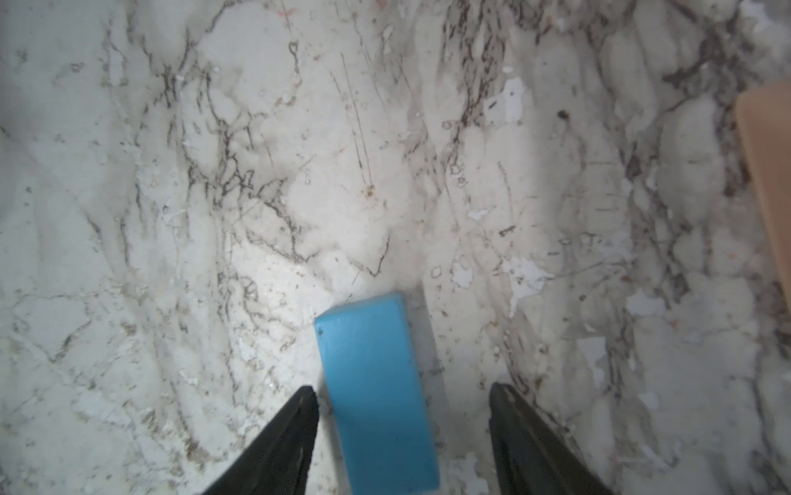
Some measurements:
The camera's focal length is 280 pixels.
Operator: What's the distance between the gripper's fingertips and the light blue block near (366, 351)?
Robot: 2.4 cm.
